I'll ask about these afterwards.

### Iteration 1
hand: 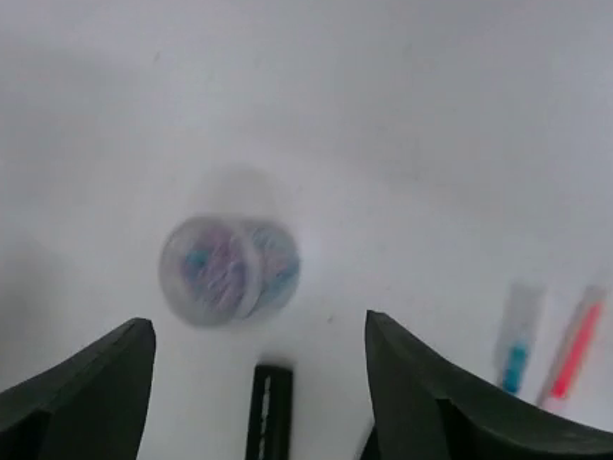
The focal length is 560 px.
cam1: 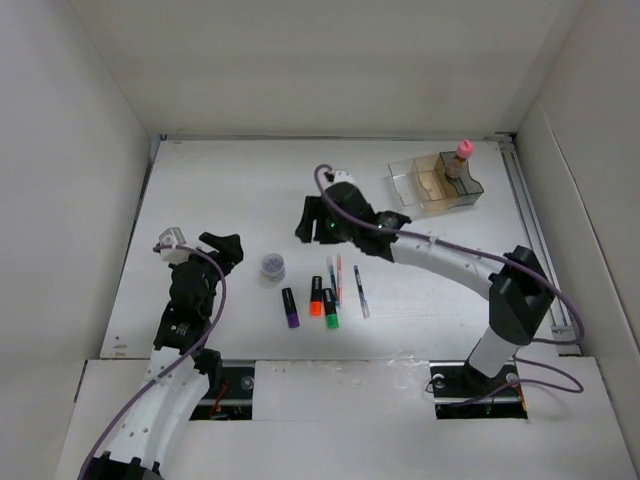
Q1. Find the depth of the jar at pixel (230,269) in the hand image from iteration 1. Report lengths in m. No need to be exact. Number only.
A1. 0.28


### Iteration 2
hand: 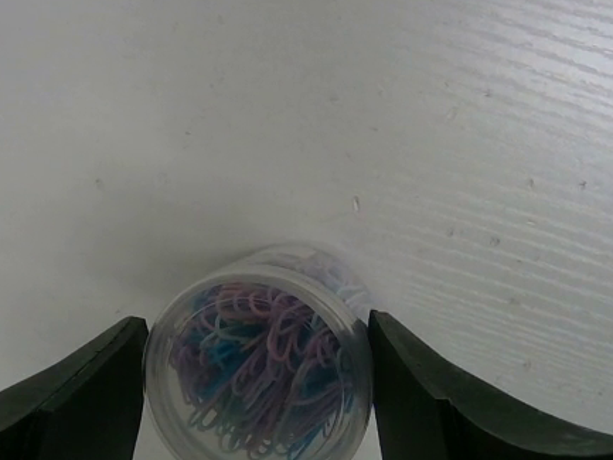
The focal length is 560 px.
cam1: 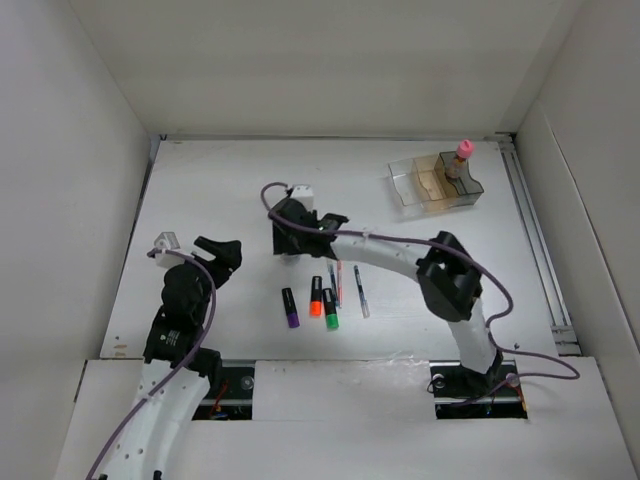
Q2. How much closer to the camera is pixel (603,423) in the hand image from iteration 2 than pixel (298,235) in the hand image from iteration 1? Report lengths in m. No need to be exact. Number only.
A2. 0.14

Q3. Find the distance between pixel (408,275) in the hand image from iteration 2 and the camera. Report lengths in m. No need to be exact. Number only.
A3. 0.18

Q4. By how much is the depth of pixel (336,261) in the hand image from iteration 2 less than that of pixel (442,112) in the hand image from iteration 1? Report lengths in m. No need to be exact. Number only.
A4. 0.10

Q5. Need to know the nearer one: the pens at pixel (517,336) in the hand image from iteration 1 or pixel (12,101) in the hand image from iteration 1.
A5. pens at pixel (517,336) in the hand image from iteration 1

